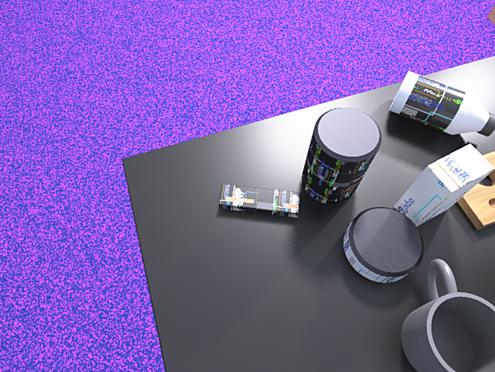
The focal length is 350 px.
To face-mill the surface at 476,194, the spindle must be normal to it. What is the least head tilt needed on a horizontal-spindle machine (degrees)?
around 90 degrees
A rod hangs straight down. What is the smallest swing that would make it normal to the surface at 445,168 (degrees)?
around 0 degrees
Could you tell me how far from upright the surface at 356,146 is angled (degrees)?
around 90 degrees
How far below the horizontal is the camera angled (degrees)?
around 61 degrees
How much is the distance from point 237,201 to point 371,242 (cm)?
around 16.9 centimeters
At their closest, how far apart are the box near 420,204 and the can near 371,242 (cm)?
around 1.1 centimeters
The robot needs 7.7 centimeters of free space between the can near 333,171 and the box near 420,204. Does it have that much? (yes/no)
no
